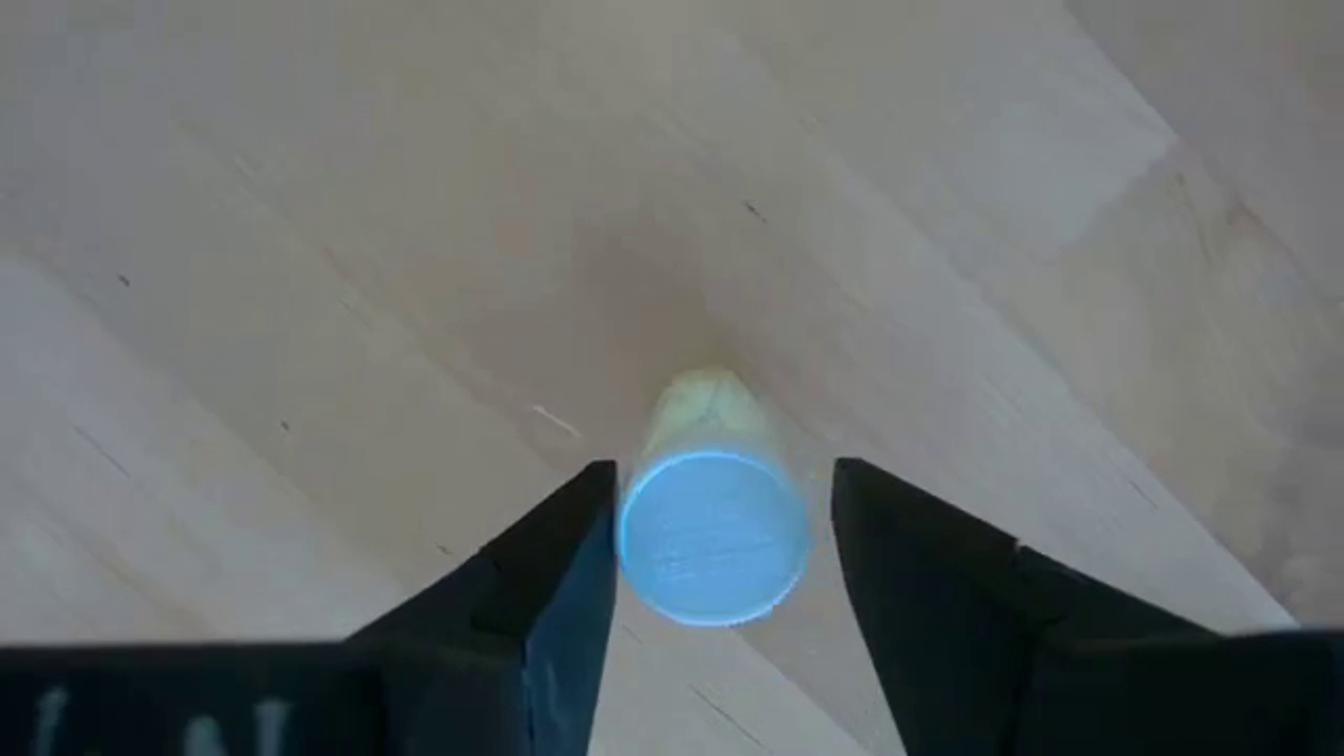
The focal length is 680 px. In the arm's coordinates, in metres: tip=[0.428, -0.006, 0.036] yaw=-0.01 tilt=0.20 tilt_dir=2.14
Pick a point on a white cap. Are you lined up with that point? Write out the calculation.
White cap: at (712, 532)
Where the gripper would land: (737, 488)
Offset right in the picture ≈ -0.003 m
Offset up in the picture ≈ 0.001 m
Picture right, in the arm's axes = (cos(yaw), sin(yaw)) = (cos(-0.01), sin(-0.01)) = (1.000, -0.010)
Picture up, in the arm's axes = (-sin(yaw), cos(yaw)) = (0.010, 1.000)
Move = offset right × picture right + offset up × picture up = -0.003 × (1.000, -0.010) + 0.001 × (0.010, 1.000) = (-0.003, 0.001) m
Goal = tip + move = (0.428, -0.006) + (-0.003, 0.001) = (0.425, -0.005) m
Length of the move = √((-0.003)² + 0.001²) = 0.003 m
Lined up (within 0.02 m)? 0.003 < 0.02, so yes
